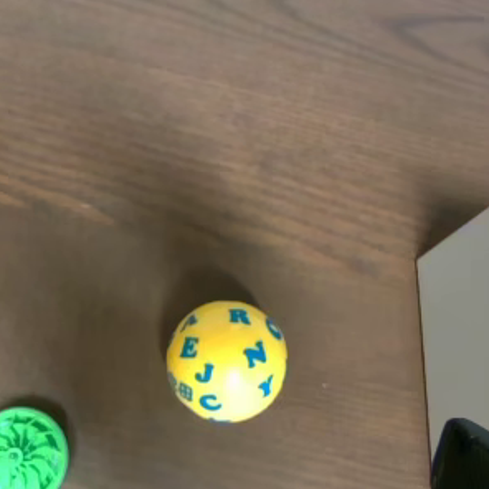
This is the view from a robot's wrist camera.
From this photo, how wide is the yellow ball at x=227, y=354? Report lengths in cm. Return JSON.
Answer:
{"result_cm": 6.1}
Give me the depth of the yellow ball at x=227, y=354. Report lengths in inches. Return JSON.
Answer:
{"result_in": 10.6}
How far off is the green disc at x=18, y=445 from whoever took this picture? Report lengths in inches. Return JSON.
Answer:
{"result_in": 10.9}
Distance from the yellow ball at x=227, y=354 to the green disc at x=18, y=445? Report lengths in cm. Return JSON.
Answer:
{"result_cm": 11.8}
